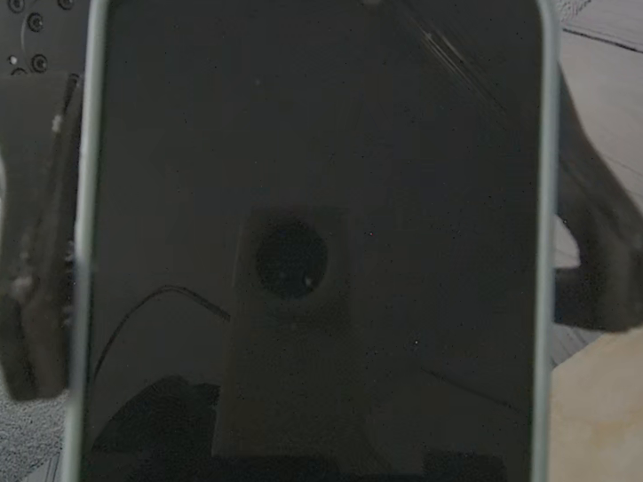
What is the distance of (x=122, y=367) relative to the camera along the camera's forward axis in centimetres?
9.0

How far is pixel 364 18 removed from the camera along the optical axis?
83mm

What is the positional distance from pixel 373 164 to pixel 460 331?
0.027 meters

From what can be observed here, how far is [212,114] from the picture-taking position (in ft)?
0.276

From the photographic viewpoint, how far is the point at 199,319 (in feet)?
0.293

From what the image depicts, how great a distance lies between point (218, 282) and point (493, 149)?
1.73 inches

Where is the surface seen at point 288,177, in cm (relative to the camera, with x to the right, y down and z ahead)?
(-0.5, -0.9, 8.6)

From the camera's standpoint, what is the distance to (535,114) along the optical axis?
8.6cm

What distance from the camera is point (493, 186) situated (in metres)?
0.088

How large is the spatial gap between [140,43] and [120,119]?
0.034 ft

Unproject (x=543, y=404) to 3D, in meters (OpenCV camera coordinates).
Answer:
(0.034, 0.023, 0.095)

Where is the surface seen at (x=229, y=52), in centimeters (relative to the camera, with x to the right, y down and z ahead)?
(-1.3, -2.5, 8.3)

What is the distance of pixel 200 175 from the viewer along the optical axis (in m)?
0.086

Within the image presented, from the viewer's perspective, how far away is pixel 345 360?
92mm

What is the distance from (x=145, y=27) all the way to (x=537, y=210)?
6.2 cm

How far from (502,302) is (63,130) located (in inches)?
2.88

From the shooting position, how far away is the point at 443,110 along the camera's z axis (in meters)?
0.086
